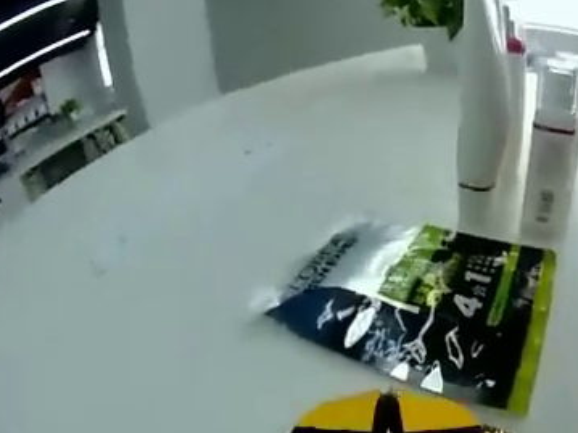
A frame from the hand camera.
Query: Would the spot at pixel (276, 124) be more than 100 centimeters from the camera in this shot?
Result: no
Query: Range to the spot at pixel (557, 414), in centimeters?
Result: 9.4
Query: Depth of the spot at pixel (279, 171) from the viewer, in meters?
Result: 0.377
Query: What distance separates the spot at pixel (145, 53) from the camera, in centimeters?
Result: 214.6
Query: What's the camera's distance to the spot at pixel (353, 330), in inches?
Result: 6.6
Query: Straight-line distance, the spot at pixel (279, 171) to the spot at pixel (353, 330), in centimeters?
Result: 23.9
